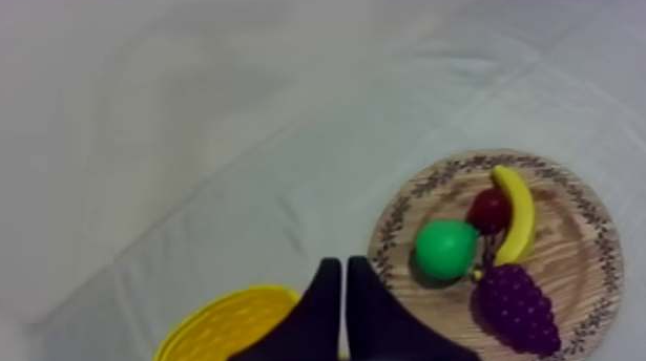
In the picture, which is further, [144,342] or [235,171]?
[235,171]

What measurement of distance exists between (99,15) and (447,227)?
0.499 metres

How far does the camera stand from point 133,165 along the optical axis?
0.569 meters

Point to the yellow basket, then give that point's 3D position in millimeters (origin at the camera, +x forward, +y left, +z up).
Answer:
(221, 325), at (436, 118, -166)

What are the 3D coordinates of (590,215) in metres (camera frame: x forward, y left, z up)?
(0.443, -0.347, -0.044)

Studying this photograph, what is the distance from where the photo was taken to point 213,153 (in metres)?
0.644

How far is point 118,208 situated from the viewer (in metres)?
0.590

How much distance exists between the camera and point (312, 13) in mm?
595

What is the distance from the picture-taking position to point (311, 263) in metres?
0.531

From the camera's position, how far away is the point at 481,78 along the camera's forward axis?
64.3 cm

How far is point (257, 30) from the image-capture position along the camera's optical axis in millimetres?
565

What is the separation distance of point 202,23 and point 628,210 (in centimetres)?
63.9

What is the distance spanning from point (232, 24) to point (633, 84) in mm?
676

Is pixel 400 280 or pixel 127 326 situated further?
pixel 127 326

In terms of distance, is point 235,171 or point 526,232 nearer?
point 526,232

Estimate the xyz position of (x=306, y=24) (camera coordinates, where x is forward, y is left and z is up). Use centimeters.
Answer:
(60.2, 2.7, 24.3)

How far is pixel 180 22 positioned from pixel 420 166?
1.288 feet

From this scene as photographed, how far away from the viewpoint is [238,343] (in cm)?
47.2
